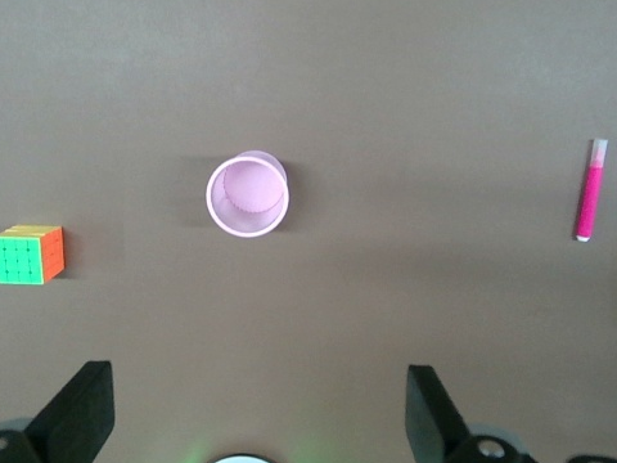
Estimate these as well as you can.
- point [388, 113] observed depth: 62 centimeters
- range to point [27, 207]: 64 centimeters
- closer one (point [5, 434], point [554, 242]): point [5, 434]
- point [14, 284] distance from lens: 66 centimeters
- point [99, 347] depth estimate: 69 centimeters
